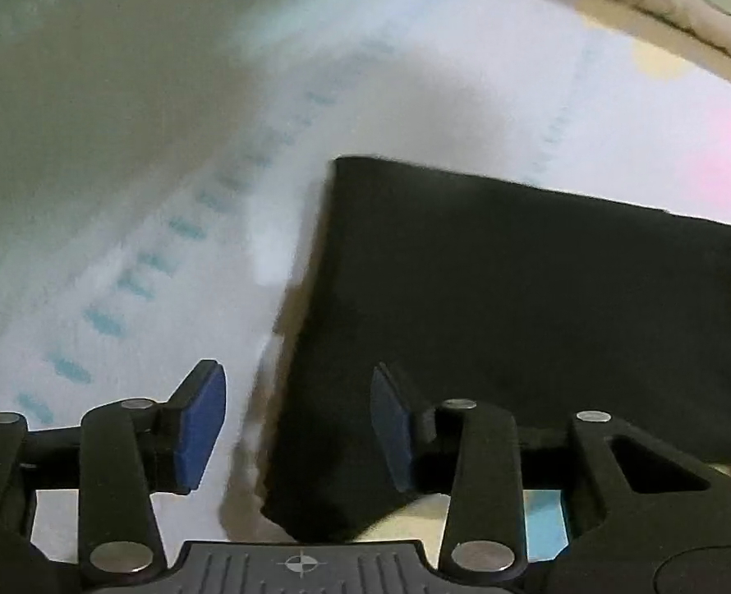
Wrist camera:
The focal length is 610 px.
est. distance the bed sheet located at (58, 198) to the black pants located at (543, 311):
9.8 in
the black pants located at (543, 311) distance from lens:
10.8 in
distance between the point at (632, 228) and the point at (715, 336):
3.0 in
